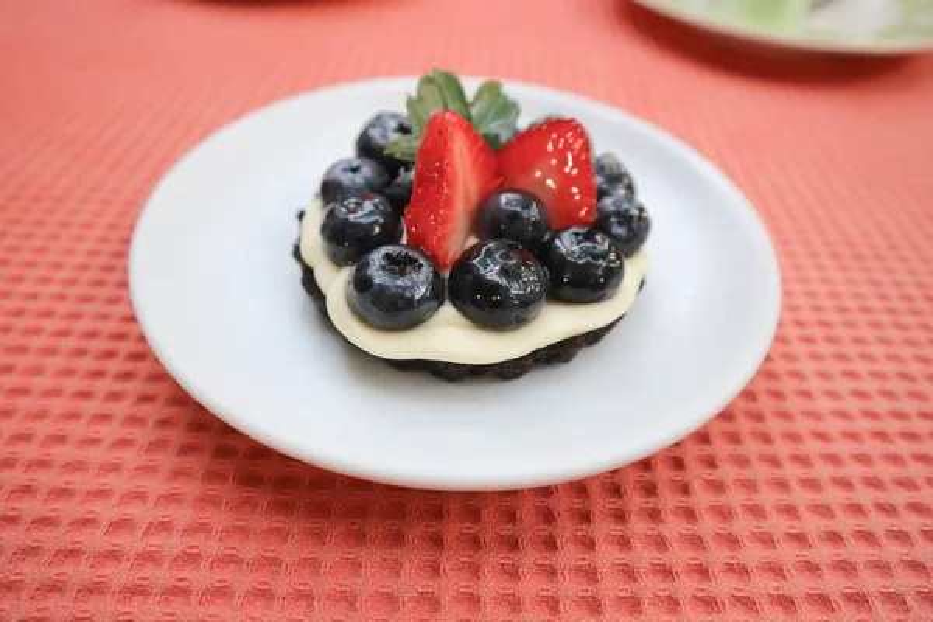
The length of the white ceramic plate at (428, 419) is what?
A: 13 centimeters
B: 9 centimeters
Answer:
A
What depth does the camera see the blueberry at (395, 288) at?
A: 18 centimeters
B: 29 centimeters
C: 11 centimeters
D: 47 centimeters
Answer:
A
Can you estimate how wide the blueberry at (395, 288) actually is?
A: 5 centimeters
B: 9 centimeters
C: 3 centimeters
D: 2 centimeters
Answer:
D
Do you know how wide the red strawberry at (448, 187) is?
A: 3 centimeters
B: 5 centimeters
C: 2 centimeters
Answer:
C
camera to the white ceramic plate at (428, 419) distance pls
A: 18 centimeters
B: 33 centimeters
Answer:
A
